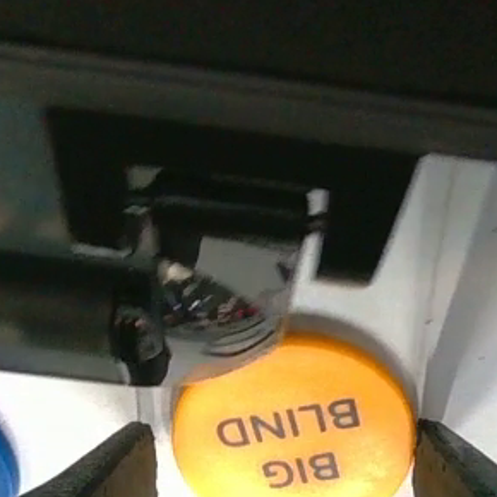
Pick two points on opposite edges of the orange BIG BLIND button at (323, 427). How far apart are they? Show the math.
Physical size: about 4.6 cm
Endpoints: (195, 493), (401, 388)
Apparent size = sqrt((401 - 195)^2 + (493 - 388)^2) = 231 px
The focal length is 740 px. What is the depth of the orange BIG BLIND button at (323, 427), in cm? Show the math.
Depth = focal length * physical size / apparent size = 740 * 4.6 / 231 = 14.7 cm
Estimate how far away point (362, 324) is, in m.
0.137
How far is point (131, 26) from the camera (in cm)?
6.1
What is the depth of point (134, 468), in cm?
12.2
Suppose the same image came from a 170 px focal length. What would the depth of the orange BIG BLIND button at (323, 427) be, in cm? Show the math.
Depth = focal length * physical size / apparent size = 170 * 4.6 / 231 = 3.4 cm
